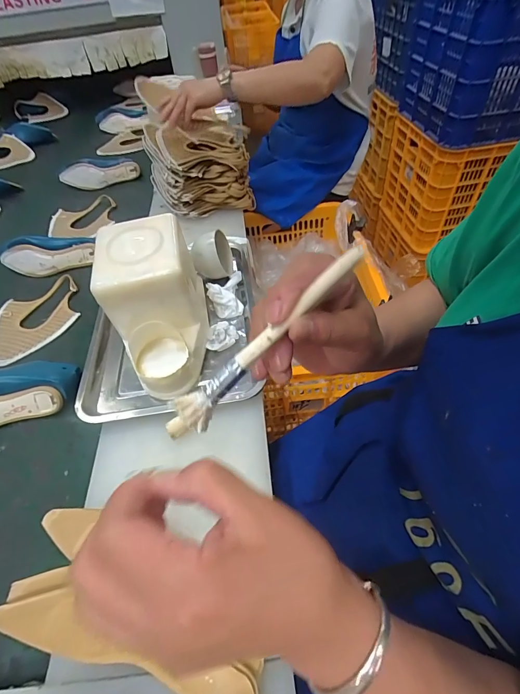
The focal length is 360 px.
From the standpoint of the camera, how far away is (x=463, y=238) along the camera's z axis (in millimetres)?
311

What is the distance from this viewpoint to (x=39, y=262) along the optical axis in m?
0.883

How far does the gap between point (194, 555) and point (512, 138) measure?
1480mm

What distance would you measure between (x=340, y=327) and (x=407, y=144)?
57.91 inches

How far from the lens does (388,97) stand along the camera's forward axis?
1.480 meters

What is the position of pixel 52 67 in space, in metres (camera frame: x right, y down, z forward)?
(-0.984, -1.322, 1.686)

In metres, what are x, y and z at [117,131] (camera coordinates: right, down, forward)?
(-0.641, -0.966, 1.598)

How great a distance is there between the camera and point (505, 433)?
0.204 m

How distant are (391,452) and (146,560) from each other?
28.1 centimetres

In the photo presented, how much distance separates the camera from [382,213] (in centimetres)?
175.1

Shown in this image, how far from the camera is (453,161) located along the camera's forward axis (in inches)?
45.77

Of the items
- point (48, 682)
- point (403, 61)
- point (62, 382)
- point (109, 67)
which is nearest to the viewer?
point (48, 682)

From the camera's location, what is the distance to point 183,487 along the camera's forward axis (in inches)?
6.73

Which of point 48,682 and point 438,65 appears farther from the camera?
point 438,65

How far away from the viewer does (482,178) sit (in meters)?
1.216

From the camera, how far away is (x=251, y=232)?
3.766ft

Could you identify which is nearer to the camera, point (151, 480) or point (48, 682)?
point (151, 480)

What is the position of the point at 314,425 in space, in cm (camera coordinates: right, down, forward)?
(9.0, 12.9, 58.5)

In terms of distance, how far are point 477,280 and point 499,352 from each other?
0.068m

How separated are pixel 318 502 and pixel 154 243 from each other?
42.6cm

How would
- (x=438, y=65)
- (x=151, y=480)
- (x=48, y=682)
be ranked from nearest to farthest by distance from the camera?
1. (x=151, y=480)
2. (x=48, y=682)
3. (x=438, y=65)

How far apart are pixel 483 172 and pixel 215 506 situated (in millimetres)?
1454

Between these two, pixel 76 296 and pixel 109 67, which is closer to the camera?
pixel 76 296
